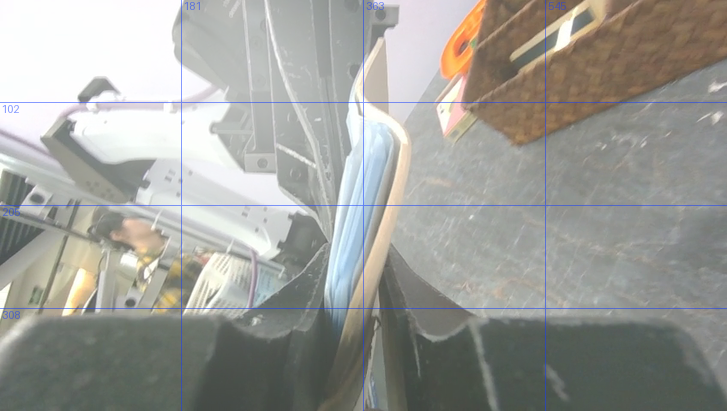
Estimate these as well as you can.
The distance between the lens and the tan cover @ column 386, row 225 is 96 mm.
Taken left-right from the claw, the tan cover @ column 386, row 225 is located 8 mm right.
